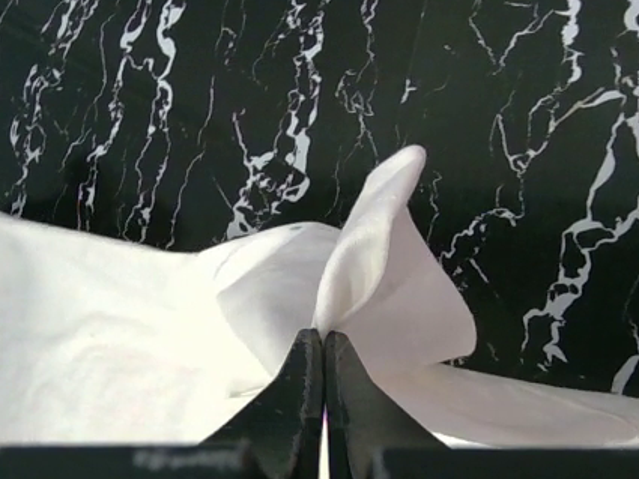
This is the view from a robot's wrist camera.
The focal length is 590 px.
**Question:** What distance separates point (215,397) from the camera?
1) 409 mm
2) 705 mm
3) 1215 mm
4) 2092 mm
**Answer:** 1

**Question:** What's the depth of point (280,455) in this frame?
1) 73 mm
2) 39 mm
**Answer:** 1

**Question:** How far from the camera would you say point (597,224) is?
1) 321 mm
2) 160 mm
**Answer:** 1

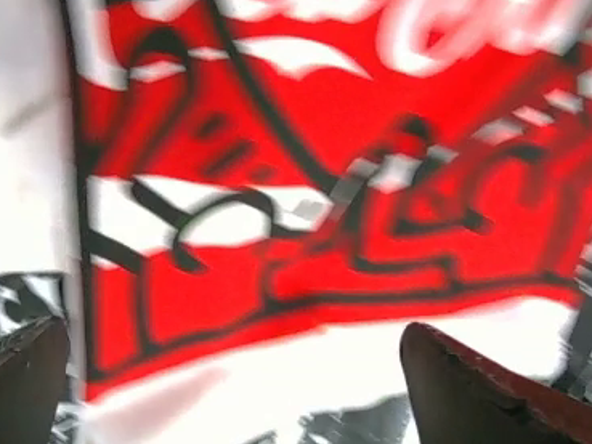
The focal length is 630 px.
**Question:** What distance separates point (337,77) from the camera?
1) 386 mm
2) 207 mm
**Answer:** 2

**Question:** What's the depth of point (121,419) in this frame?
1) 158 mm
2) 237 mm
3) 355 mm
**Answer:** 2

**Question:** How far from the camera would you say point (501,255) is?
1) 280 mm
2) 147 mm
**Answer:** 1

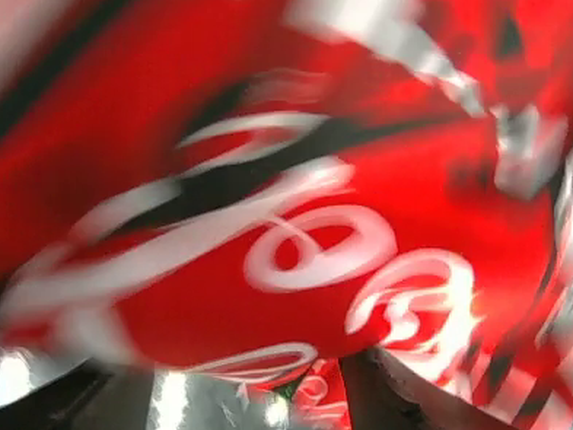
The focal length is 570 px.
**Question:** What distance separates point (140,384) from the camera?
1) 58 mm
2) 268 mm
3) 124 mm
**Answer:** 3

**Question:** What's the depth of point (174,252) in this frame?
1) 110 mm
2) 168 mm
3) 257 mm
**Answer:** 1

**Question:** How far from the camera would you say point (320,429) is?
1) 76 mm
2) 132 mm
3) 227 mm
4) 44 mm
**Answer:** 3

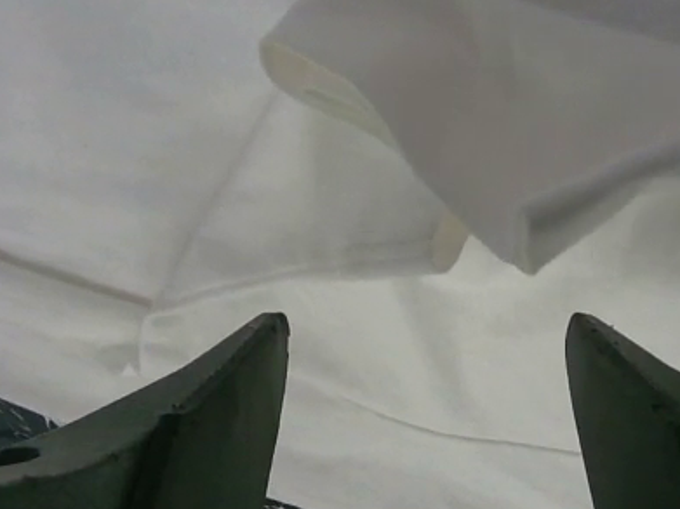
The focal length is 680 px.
**Question:** What distance separates point (180,356) from the camera?
1) 444 mm
2) 269 mm
**Answer:** 2

**Question:** What's the depth of point (110,233) in this frame?
1) 450 mm
2) 247 mm
**Answer:** 2

**Question:** How far from the camera would you say point (512,379) is?
1) 344 mm
2) 202 mm
**Answer:** 2

